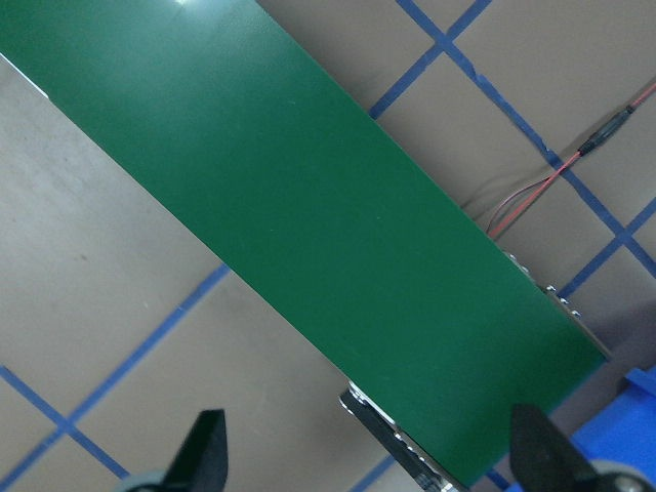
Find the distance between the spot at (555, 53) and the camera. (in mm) 404mm.
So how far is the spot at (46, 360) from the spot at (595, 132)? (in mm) 522mm.
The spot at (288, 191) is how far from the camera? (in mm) 342mm.
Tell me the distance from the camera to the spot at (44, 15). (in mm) 325mm.
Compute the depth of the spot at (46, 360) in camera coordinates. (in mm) 426mm.
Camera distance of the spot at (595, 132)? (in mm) 409mm.
